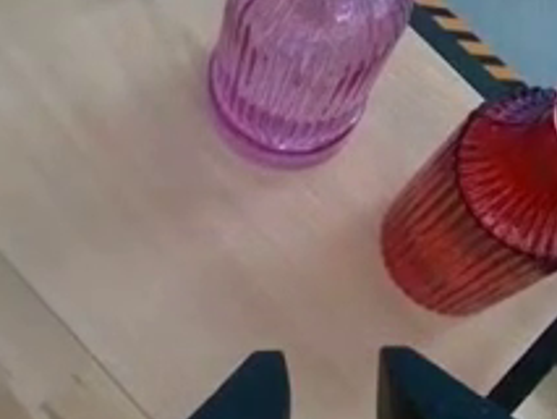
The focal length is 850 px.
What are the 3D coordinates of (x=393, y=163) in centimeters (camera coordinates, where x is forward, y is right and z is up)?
(35.7, 4.8, 1.9)

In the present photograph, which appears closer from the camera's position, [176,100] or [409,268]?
[409,268]

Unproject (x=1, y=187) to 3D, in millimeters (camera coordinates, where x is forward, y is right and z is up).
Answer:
(327, -108, 9)

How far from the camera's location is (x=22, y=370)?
1.464 feet

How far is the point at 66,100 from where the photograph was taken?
342 millimetres

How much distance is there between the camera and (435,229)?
0.292 metres

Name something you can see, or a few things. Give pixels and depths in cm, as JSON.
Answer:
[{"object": "red vase", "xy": [513, 197], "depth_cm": 25.3}]

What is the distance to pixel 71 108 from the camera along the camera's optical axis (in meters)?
0.342

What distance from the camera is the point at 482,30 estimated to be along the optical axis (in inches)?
62.30

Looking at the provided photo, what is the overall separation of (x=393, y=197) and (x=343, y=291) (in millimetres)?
46

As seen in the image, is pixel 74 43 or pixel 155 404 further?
pixel 74 43

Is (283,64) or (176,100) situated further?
(176,100)

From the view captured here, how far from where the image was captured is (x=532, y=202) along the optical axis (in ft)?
0.820

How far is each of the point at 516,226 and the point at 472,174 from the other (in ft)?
0.069

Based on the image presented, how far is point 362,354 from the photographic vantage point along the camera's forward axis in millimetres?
329

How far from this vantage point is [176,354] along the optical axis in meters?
0.318

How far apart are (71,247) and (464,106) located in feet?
0.581

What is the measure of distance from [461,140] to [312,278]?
93 millimetres
